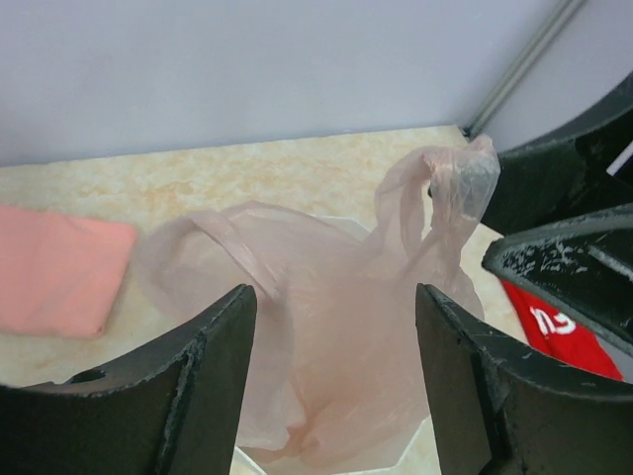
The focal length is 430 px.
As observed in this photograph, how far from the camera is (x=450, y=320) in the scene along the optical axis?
0.367 feet

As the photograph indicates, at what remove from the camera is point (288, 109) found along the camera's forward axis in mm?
764

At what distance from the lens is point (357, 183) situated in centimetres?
81.7

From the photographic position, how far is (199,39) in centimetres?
58.9

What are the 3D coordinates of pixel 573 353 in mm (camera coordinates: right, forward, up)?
(441, 710, -200)

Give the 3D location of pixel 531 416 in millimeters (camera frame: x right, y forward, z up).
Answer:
(31, 60, -26)

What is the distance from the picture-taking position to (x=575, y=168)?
0.632 feet

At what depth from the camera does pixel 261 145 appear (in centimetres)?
80.0

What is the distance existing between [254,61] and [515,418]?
66.9 cm

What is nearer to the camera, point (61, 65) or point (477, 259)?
point (61, 65)

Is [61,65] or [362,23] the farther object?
[362,23]

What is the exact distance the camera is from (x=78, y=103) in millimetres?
606

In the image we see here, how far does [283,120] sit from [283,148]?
0.054 m

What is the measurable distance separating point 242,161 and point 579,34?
663 mm

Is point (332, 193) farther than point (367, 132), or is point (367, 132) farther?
point (367, 132)

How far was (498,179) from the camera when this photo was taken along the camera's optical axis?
7.43 inches

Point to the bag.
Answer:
(353, 297)

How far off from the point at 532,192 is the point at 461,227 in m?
0.043
